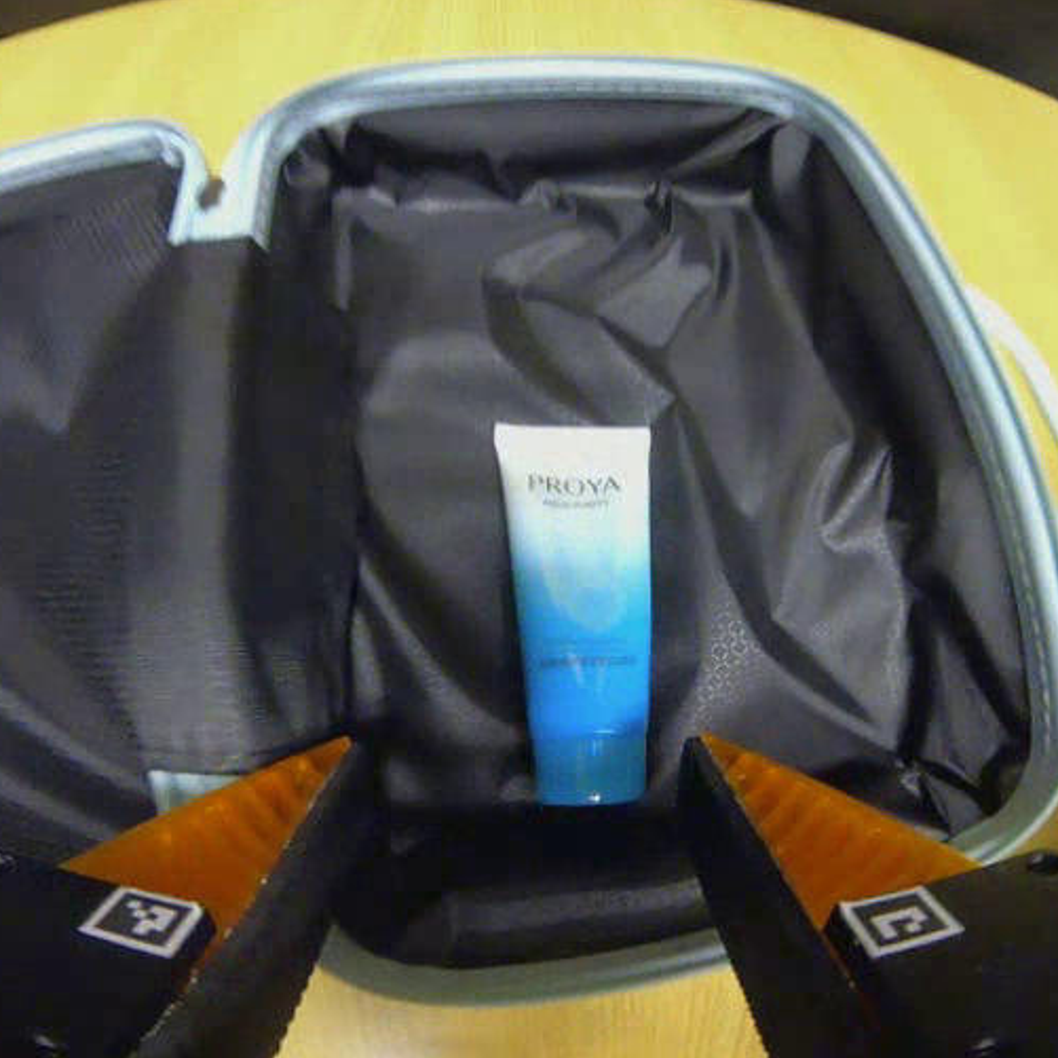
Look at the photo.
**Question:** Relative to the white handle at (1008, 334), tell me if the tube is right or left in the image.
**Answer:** left

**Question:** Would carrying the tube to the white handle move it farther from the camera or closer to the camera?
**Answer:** farther

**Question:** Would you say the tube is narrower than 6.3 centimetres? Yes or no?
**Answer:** Yes.

